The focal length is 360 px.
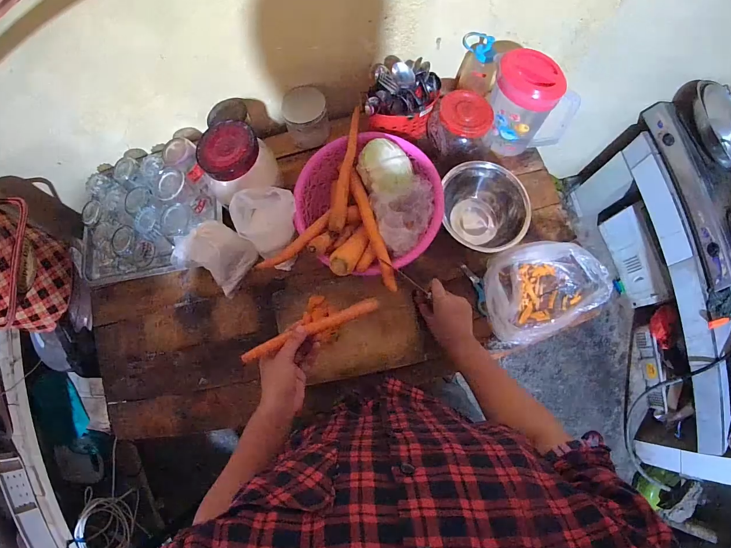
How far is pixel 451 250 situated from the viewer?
699mm

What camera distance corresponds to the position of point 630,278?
1.370 meters

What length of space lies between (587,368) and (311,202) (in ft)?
4.810

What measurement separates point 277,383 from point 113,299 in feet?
1.763

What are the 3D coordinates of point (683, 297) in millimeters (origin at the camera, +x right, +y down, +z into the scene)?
(1169, 119, 929)

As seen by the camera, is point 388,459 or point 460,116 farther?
point 460,116

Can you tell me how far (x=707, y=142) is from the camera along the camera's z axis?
0.740m

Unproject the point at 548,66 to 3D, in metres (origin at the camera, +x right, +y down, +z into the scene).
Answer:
(0.329, -0.372, 0.503)

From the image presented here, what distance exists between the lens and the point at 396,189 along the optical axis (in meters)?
0.605

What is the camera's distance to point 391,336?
2.047 ft

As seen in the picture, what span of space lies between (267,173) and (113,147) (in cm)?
44.2

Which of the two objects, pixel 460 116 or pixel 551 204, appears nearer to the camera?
pixel 460 116

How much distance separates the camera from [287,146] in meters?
0.752

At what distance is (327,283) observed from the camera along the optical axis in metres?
0.664

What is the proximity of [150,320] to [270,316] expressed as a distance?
10.68 inches

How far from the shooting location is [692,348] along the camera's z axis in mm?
894

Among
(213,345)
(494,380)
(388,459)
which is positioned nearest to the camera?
(388,459)

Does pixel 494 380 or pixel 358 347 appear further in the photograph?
pixel 358 347

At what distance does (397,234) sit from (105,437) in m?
1.549

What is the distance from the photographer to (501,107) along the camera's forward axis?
0.577 m

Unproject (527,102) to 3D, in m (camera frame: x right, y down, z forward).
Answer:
(0.284, -0.300, 0.531)

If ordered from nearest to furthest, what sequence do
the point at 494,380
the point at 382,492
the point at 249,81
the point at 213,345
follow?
the point at 382,492, the point at 494,380, the point at 249,81, the point at 213,345

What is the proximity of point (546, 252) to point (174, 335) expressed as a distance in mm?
744
